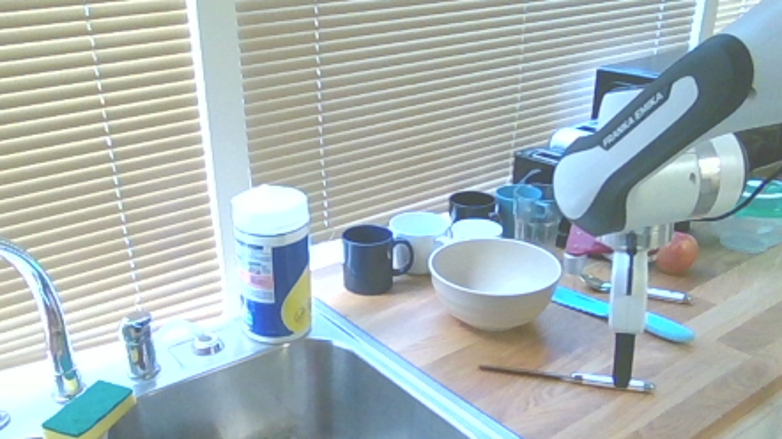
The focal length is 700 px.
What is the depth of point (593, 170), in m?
0.650
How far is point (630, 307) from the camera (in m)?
0.748
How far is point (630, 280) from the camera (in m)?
0.735
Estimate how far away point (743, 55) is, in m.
0.503
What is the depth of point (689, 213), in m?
0.673
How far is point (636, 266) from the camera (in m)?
0.749
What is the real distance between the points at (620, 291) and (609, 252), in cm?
7.7
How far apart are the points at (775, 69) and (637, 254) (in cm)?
32.2
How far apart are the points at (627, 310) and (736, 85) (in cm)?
31.0
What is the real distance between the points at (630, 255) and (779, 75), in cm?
28.4
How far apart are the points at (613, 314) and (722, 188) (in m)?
0.172
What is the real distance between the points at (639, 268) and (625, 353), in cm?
12.1
